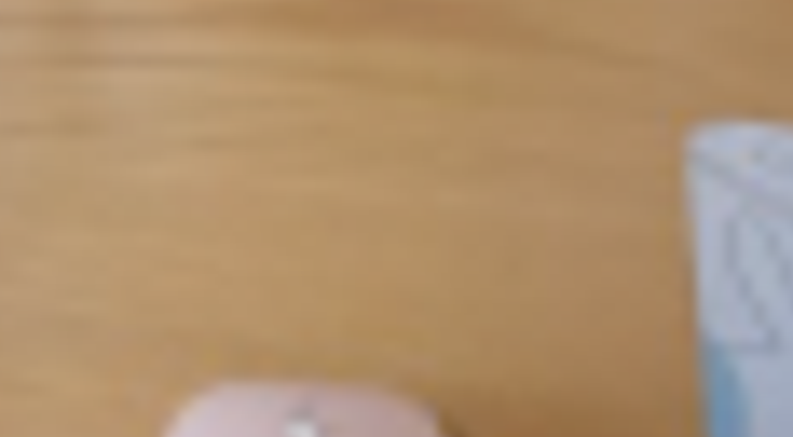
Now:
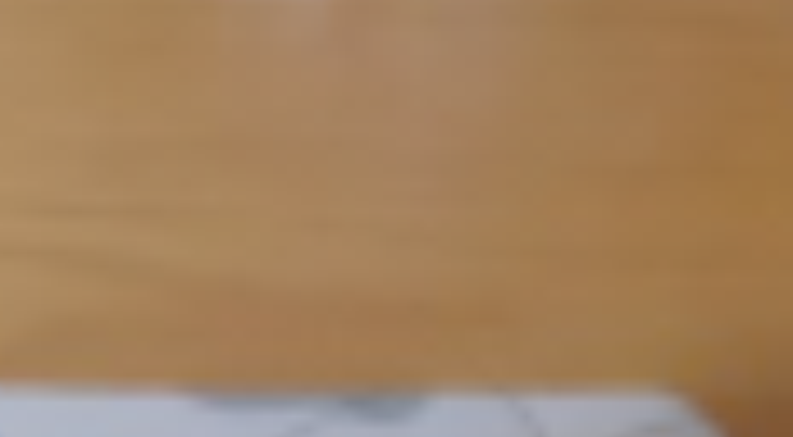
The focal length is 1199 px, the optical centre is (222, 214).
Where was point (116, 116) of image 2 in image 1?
out of view
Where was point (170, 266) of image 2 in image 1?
out of view
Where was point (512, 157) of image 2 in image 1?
out of view
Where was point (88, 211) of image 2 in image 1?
out of view
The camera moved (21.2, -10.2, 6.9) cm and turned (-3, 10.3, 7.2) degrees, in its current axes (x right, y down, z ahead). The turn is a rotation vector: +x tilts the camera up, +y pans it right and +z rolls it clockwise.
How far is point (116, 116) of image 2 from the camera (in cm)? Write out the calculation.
Match in image 1: out of view, so can't triangulate
Depth by eye ≈ 35.4 cm
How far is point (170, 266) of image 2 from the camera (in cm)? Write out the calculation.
Match in image 1: out of view, so can't triangulate
Depth by eye ≈ 31.3 cm
